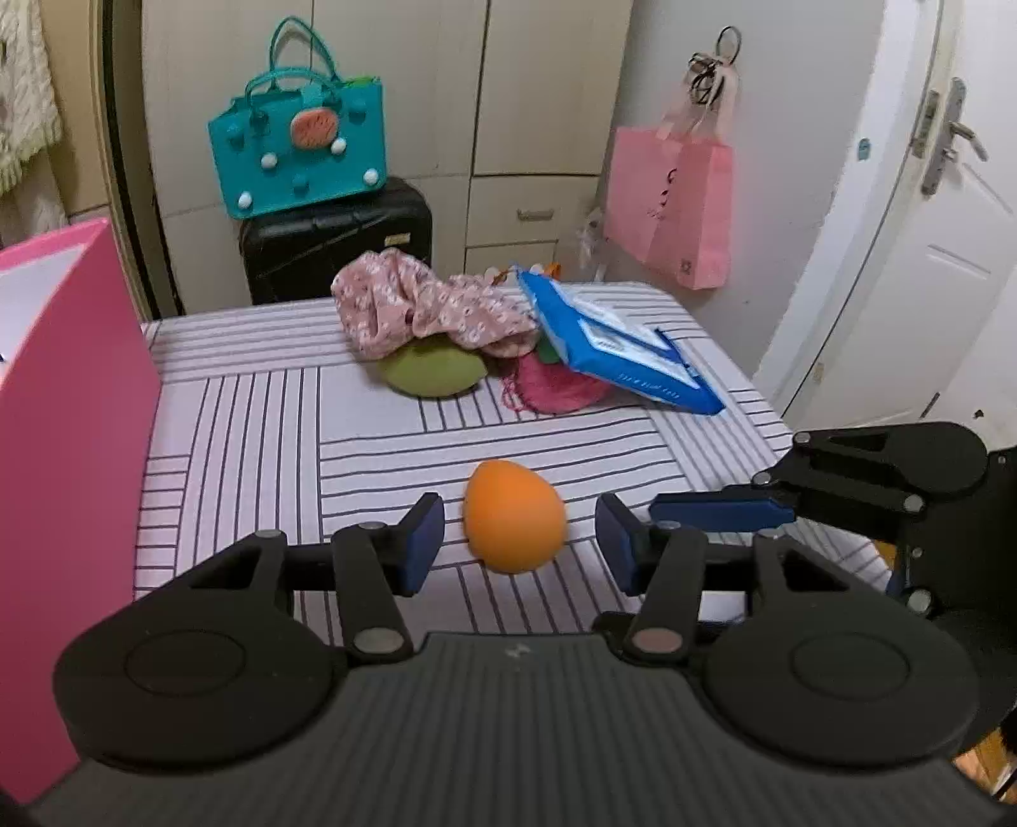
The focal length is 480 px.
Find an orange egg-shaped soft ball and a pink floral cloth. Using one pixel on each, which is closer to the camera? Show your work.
Orange egg-shaped soft ball: at (513, 522), depth ≈ 17.6 cm
Pink floral cloth: at (419, 305), depth ≈ 21.0 cm
Depths: 17.6 < 21.0
Closer to the camera: orange egg-shaped soft ball
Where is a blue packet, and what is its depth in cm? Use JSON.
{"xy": [623, 350], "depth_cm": 23.7}
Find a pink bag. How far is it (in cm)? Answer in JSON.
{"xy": [668, 203], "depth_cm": 80.2}
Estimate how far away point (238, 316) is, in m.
0.290
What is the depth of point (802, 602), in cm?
6.3
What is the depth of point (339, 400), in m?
0.247
